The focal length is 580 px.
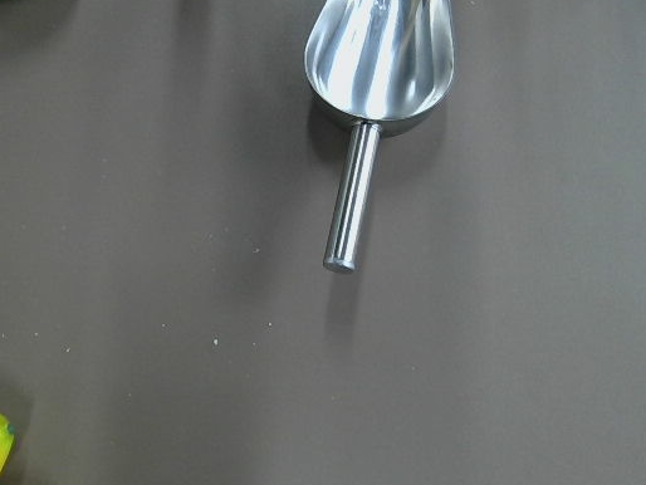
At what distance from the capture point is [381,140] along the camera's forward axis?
405 mm

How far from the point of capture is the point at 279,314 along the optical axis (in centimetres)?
38.2

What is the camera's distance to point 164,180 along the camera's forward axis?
1.306 ft

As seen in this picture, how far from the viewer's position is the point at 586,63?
0.42 meters

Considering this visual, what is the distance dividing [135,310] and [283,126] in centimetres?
16.2

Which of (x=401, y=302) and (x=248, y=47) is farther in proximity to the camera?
(x=248, y=47)

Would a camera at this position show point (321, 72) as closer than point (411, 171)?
Yes

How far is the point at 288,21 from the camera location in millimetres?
421

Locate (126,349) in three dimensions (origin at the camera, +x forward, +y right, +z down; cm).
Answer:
(37.7, -12.9, 7.0)

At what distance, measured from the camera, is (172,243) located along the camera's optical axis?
39.0 cm

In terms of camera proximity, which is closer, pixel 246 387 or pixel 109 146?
pixel 246 387

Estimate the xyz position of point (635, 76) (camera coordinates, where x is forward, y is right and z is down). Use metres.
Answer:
(0.415, 0.219, -0.117)

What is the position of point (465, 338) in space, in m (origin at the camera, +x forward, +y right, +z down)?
(0.381, 0.091, 0.062)

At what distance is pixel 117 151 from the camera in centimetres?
40.1

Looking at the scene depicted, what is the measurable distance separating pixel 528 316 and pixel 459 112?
0.477 feet

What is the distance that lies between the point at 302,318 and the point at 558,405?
168 millimetres

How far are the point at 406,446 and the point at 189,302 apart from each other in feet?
0.54

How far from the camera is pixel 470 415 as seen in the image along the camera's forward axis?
37.2 centimetres

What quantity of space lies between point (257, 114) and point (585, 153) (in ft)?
0.75

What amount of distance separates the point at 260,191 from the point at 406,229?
0.10 m

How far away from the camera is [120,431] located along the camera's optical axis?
0.37 m
